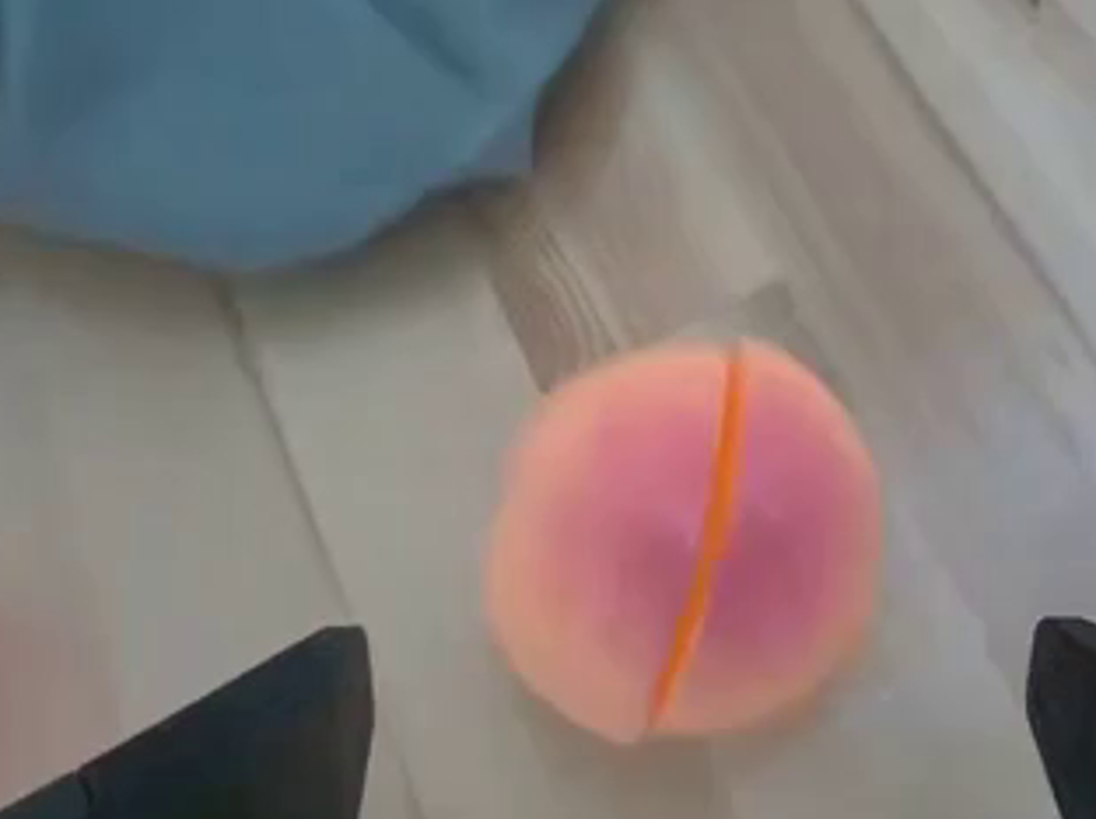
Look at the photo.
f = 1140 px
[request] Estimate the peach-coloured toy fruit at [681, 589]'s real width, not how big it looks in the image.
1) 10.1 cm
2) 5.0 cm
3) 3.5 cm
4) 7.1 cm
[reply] 2
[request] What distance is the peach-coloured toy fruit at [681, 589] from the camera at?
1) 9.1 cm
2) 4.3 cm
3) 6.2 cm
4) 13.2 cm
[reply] 4
